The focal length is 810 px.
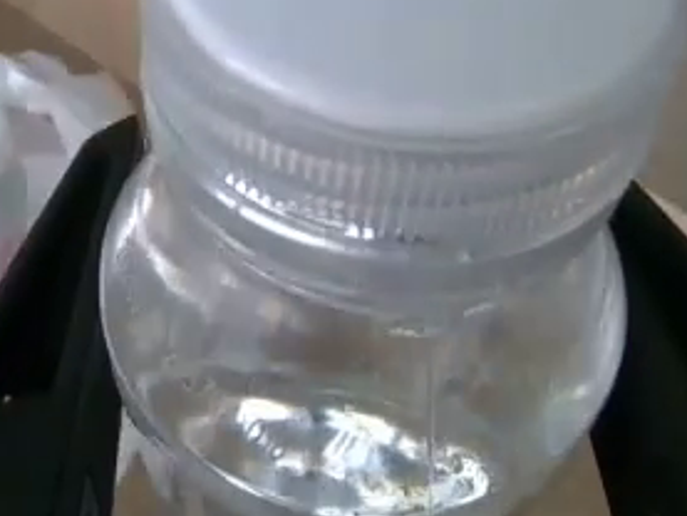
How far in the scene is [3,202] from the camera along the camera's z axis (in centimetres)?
29.1

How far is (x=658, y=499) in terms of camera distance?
3.52 inches

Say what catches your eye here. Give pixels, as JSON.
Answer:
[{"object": "bottle", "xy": [378, 239]}]

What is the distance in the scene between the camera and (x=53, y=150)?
32.0cm

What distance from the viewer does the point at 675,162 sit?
9.86 inches

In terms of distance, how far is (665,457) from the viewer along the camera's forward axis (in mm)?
87
